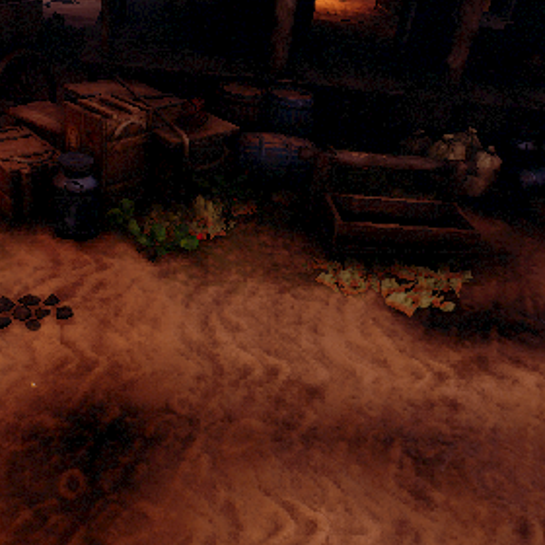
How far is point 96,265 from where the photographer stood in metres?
5.72

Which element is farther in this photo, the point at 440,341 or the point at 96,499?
the point at 440,341

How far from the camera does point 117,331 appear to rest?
4.97 metres

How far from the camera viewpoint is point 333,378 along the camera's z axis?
4926 millimetres

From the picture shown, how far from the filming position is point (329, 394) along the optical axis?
4.75 meters

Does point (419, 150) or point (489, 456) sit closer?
point (489, 456)

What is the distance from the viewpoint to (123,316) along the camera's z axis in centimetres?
514

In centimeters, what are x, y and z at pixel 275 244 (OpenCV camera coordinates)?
(1, -29, 661)

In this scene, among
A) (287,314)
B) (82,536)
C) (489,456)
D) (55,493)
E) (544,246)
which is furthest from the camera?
(544,246)

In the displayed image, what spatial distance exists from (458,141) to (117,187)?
4828mm

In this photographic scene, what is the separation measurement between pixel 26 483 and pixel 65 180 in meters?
3.04

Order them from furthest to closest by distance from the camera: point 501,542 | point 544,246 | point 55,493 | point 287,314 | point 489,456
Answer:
point 544,246
point 287,314
point 489,456
point 501,542
point 55,493

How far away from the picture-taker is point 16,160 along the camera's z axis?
592cm

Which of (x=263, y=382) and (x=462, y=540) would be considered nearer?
(x=462, y=540)

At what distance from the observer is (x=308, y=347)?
517 cm

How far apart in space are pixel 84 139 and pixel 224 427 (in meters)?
3.39

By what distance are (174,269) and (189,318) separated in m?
0.77

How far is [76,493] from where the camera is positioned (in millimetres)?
3638

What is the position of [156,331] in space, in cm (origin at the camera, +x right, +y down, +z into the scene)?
(-96, 49, 502)

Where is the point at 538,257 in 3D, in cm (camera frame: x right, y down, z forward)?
(301, -15, 730)

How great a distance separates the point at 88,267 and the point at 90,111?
63.8 inches

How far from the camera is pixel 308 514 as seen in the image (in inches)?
148

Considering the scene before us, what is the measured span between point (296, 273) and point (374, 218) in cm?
124
